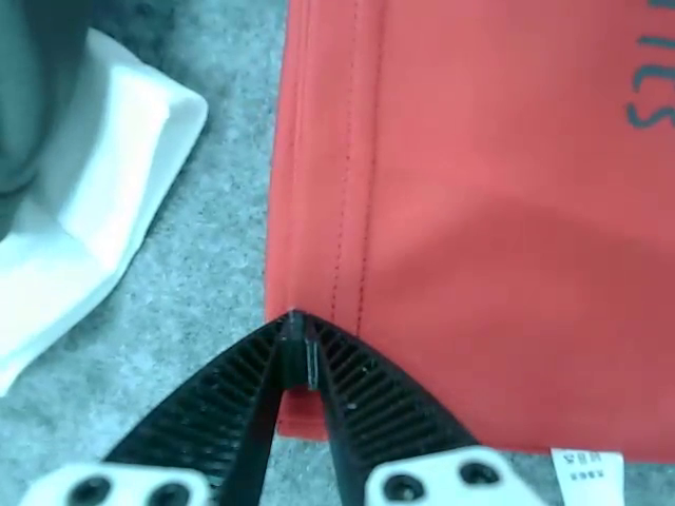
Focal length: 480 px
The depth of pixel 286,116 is 11.7 cm.
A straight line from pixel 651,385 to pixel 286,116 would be 11.3 cm long.
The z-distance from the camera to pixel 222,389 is 9.5 cm.
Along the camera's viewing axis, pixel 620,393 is 12.0 cm out.
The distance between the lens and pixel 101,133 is 10.9 cm.
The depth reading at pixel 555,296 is 11.9 cm.
